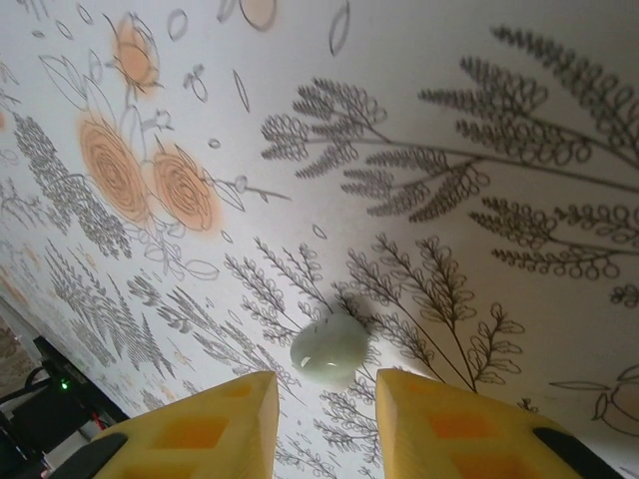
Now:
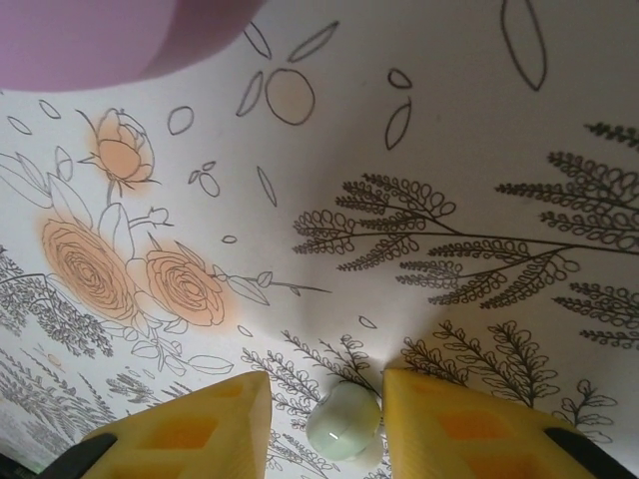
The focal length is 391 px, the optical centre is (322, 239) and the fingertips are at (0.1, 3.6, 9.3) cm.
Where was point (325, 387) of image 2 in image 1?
[289, 298]
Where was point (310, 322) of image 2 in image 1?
[275, 230]
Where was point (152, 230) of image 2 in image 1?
[158, 132]
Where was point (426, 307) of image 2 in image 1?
[365, 219]
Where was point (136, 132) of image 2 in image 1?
[146, 36]
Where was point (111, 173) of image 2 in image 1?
[128, 76]
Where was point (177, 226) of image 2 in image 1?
[176, 129]
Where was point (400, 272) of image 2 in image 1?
[344, 181]
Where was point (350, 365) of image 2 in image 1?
[307, 276]
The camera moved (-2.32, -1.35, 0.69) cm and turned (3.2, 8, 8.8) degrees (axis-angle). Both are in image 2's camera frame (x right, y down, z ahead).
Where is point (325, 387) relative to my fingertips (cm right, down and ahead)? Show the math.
Same point in image 1: (289, 298)
Lens distortion: small
Corrected for the turn = (289, 298) rotated by (-3.2, -8, -8.8) degrees = (244, 331)
Shift in x = 244 - 325 = -81 px
Pixels from centre = 244 - 322 = -78 px
Depth = (focal length * move right - pixels from centre * move ahead) / shift = (391 * (-2.32) - (-78) * 0.69) / (-81) = (-907.12 - (-53.82)) / (-81) = -853.3 / (-81) = 10.5 cm
Right of the camera = (x - centre x) * depth / focal length = (325 - 322) * 10.5 / 391 = 0.1 cm
Down from the camera = (y - centre y) * depth / focal length = (387 - 239) * 10.5 / 391 = 4.0 cm
From the fingertips = (right, down, depth) - fingertips = (0.1, 4.0, 10.5) - (0.1, 3.6, 9.3) = (0.0, 0.4, 1.2) cm
Would the fingertips close on that exact spot? maybe
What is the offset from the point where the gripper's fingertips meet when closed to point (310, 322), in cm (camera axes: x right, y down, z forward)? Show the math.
Same point in image 1: (275, 230)
Lens distortion: small
Corrected for the turn = (275, 230) rotated by (-3.2, -8, -8.8) degrees = (219, 264)
Shift in x = 219 - 310 = -91 px
Pixels from centre = 219 - 322 = -103 px
Depth = (focal length * move right - pixels from centre * move ahead) / shift = (391 * (-2.32) - (-103) * 0.69) / (-91) = (-907.12 - (-71.07)) / (-91) = -836.05 / (-91) = 9.2 cm
Right of the camera = (x - centre x) * depth / focal length = (310 - 322) * 9.2 / 391 = -0.3 cm
Down from the camera = (y - centre y) * depth / focal length = (322 - 239) * 9.2 / 391 = 2.0 cm
From the fingertips = (right, down, depth) - fingertips = (-0.3, 2.0, 9.2) - (0.1, 3.6, 9.3) = (-0.4, -1.6, -0.1) cm
Would the fingertips close on that exact spot? maybe
